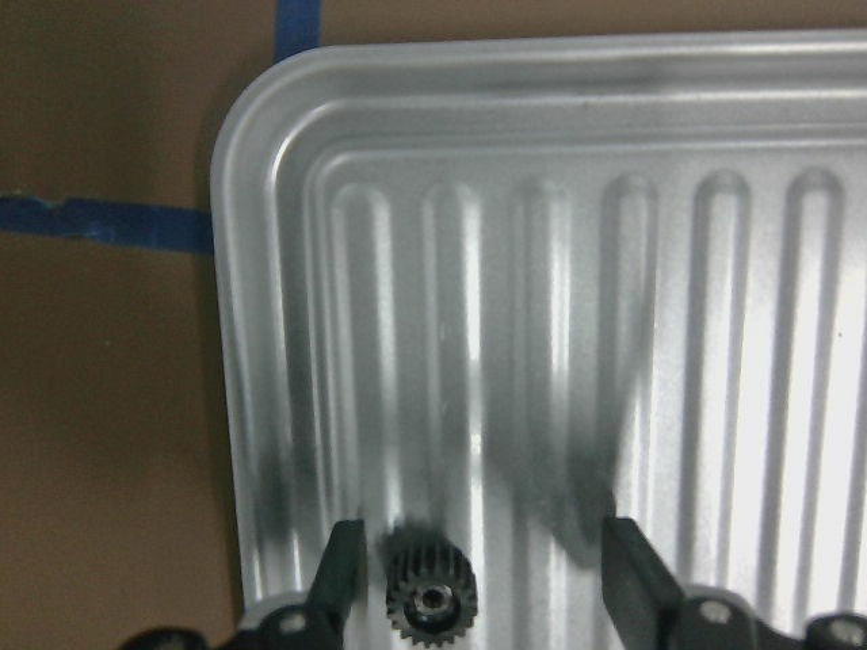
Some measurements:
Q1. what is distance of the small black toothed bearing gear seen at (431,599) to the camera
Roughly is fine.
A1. I'd estimate 15 cm.

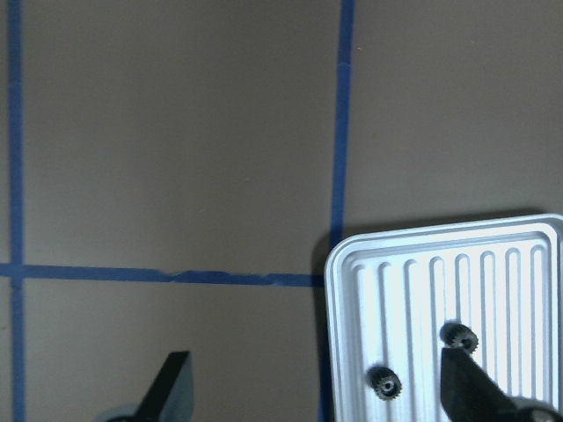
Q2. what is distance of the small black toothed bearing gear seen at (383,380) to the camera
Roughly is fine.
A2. I'd estimate 32 cm.

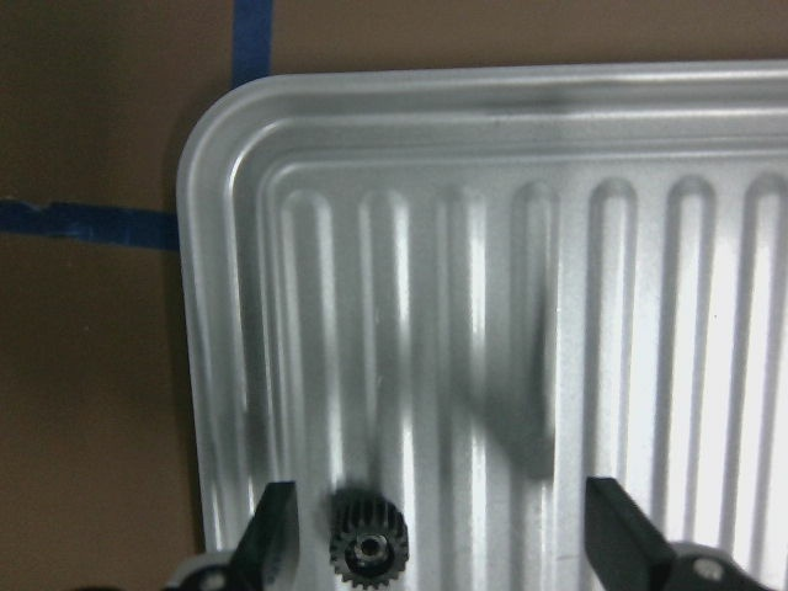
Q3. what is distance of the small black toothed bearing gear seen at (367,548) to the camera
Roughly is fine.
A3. I'd estimate 16 cm.

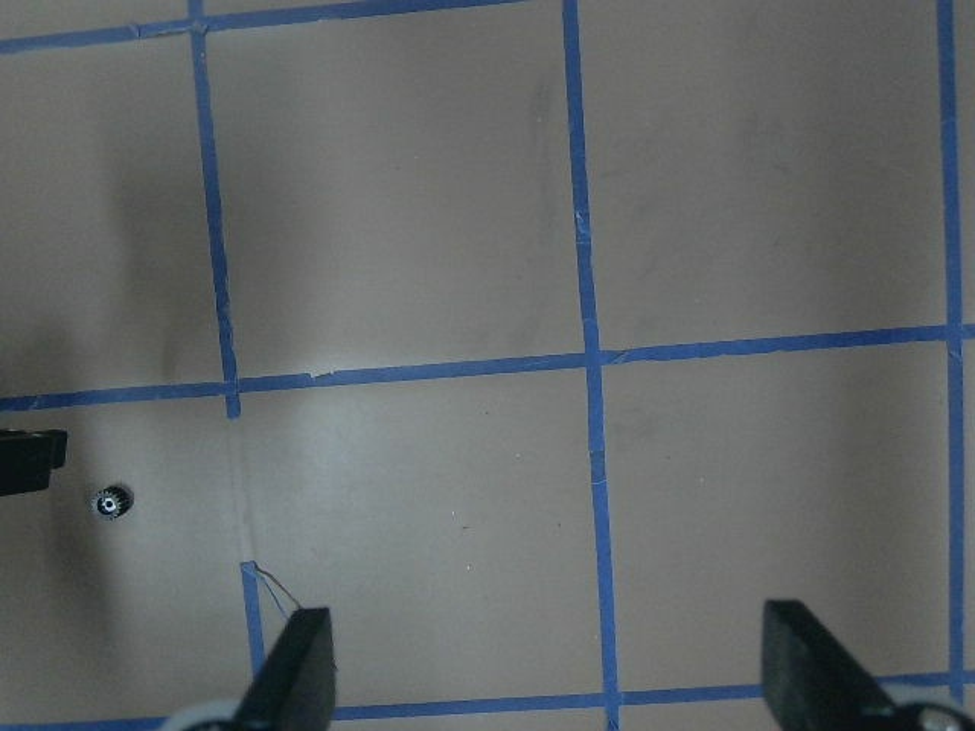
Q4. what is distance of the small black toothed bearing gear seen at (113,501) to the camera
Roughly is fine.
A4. I'd estimate 48 cm.

